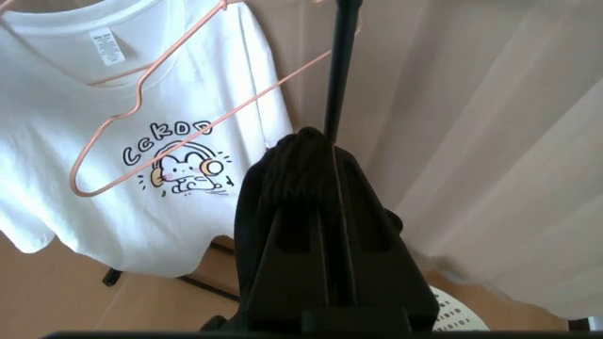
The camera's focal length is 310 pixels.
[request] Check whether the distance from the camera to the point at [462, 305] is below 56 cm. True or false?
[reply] false
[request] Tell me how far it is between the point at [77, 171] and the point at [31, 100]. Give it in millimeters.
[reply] 136 mm
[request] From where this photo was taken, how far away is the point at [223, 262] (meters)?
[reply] 1.254 m
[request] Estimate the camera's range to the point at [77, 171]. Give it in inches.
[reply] 18.9 in
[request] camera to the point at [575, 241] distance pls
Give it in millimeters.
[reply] 786 mm
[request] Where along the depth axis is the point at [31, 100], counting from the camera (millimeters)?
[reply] 381 mm
